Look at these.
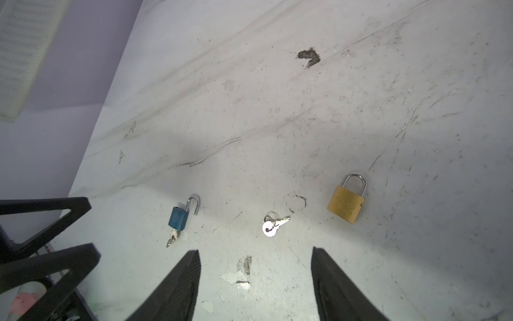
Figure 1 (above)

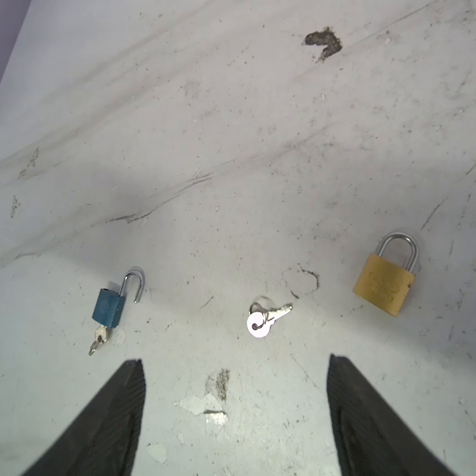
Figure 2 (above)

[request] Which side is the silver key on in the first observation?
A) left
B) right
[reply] A)
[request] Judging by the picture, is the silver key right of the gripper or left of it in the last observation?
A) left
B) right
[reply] A)
